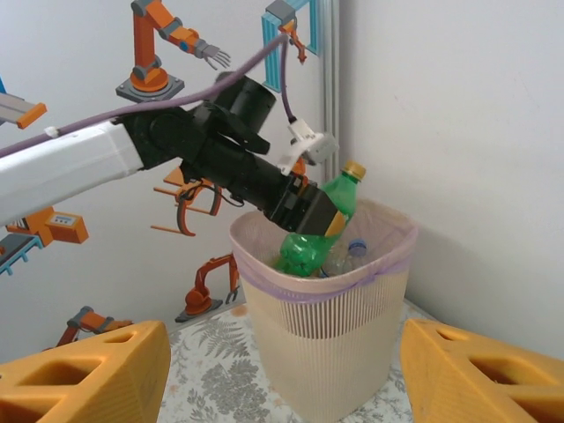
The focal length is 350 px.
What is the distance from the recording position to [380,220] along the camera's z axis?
0.582m

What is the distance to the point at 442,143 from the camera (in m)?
0.675

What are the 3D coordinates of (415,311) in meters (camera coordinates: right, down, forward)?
(0.297, 0.225, 0.773)

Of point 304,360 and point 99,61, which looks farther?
point 99,61

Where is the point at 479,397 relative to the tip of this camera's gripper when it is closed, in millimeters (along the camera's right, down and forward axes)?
(33, -2, -35)

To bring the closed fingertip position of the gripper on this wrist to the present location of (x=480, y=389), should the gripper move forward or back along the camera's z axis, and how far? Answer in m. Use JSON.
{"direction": "back", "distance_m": 0.034}

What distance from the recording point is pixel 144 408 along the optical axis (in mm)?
80

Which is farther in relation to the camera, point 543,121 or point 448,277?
point 448,277

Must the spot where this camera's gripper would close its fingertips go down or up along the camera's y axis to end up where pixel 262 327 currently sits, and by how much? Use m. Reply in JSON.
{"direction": "down", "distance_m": 0.145}

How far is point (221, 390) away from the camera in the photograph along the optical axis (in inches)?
24.50

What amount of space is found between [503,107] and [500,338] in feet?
1.427

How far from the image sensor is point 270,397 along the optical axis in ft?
1.983

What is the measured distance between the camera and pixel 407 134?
0.745m

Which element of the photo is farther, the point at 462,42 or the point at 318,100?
the point at 318,100

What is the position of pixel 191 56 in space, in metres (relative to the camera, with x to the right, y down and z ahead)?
(-0.177, -0.298, 0.668)

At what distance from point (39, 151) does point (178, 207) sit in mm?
455

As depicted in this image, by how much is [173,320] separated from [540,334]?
0.760 meters

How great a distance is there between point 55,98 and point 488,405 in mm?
707

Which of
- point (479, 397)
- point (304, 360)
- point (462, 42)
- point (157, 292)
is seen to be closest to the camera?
point (479, 397)

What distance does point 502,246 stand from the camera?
0.619m

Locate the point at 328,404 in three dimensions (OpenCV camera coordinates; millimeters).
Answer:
(69, 296, 528)

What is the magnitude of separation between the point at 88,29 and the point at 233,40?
0.258 metres

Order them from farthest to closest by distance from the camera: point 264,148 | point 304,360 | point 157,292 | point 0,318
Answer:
point 157,292
point 0,318
point 304,360
point 264,148

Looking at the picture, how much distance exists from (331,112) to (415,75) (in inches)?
8.29

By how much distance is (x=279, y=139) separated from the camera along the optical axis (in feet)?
2.722

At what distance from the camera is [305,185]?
42.3 centimetres

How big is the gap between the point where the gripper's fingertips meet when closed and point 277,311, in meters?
0.379
